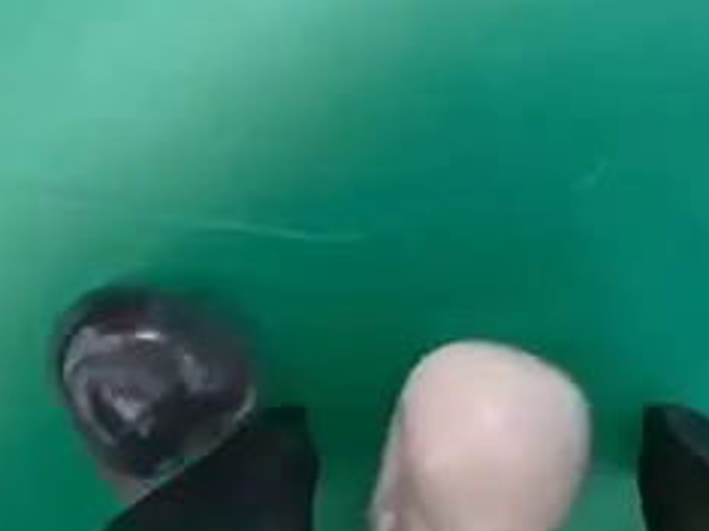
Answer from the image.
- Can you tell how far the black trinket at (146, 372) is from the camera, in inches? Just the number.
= 3.9
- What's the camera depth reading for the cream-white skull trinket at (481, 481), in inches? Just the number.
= 3.7
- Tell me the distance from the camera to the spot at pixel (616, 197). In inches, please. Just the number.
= 4.0
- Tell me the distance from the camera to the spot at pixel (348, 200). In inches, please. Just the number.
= 4.1
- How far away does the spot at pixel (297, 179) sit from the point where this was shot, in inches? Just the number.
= 4.1
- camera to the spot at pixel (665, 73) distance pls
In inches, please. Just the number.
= 3.9
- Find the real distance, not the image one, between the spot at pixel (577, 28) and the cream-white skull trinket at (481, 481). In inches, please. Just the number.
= 1.8
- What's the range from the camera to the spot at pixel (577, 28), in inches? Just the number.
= 3.9
